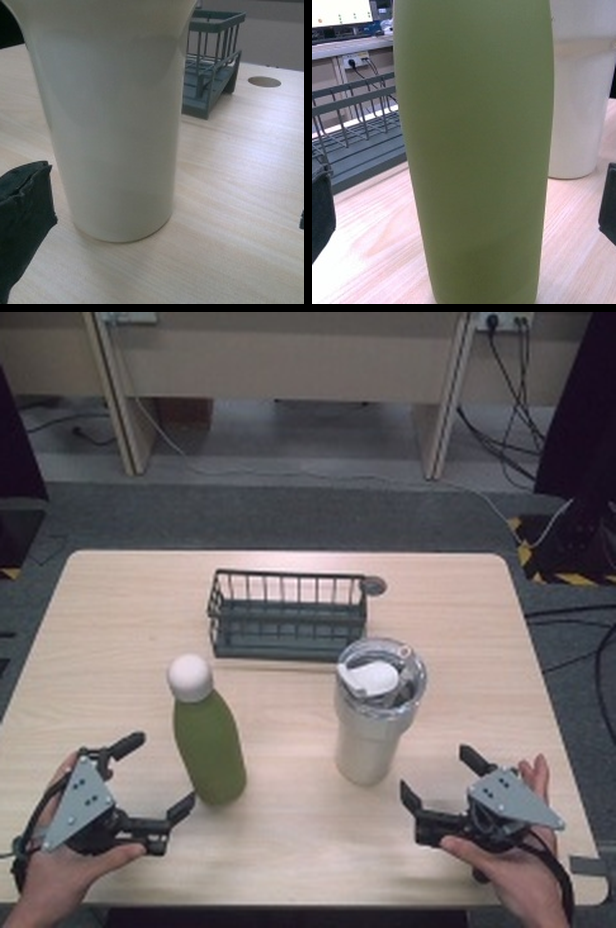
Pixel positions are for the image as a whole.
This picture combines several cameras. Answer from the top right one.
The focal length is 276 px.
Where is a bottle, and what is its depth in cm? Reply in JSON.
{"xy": [474, 146], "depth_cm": 10.1}
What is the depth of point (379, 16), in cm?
208.8
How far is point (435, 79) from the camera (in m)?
0.094
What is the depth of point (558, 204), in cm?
26.2
